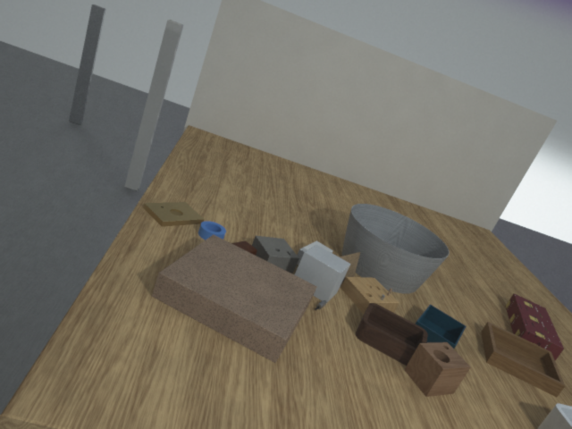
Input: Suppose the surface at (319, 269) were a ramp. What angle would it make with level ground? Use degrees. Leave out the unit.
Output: 90
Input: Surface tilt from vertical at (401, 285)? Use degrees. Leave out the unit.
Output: 13
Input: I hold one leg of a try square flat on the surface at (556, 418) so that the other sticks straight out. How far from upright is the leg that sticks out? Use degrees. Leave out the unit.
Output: 90
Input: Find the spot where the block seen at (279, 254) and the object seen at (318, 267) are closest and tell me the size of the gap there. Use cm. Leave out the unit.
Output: 1.4
